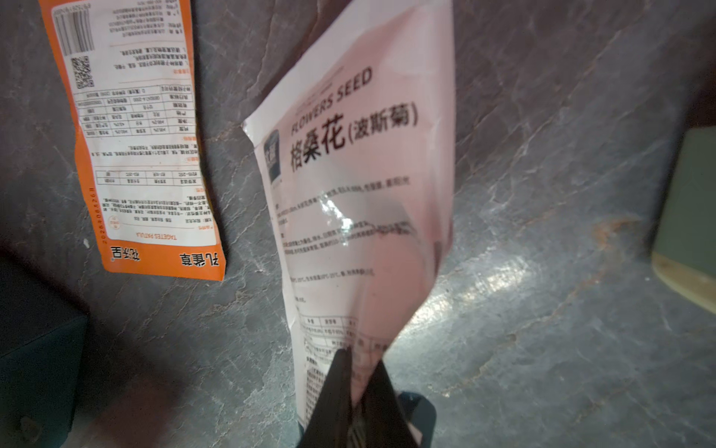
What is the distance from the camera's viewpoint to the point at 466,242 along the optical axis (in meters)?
0.137

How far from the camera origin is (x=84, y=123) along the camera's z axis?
170 mm

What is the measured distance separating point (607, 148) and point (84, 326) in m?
0.383

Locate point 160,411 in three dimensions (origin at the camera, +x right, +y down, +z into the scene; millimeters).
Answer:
(-180, 166, 233)

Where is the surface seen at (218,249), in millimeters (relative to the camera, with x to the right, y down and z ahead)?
(-92, 18, 171)

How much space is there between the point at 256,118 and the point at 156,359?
21.5 cm

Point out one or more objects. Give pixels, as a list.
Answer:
- white seed bag [360, 193]

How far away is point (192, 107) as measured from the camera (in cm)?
15.1

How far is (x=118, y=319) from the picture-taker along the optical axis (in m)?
0.215

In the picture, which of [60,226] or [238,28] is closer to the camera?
[238,28]

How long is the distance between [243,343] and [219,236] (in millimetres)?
80

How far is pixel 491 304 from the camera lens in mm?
142

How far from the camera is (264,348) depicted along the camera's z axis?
187mm

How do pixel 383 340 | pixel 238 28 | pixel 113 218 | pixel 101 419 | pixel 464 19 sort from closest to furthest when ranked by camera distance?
1. pixel 383 340
2. pixel 464 19
3. pixel 238 28
4. pixel 113 218
5. pixel 101 419

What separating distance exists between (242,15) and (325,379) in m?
0.167

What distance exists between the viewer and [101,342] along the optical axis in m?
0.228

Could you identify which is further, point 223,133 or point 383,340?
point 223,133

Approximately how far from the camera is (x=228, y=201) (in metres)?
0.164
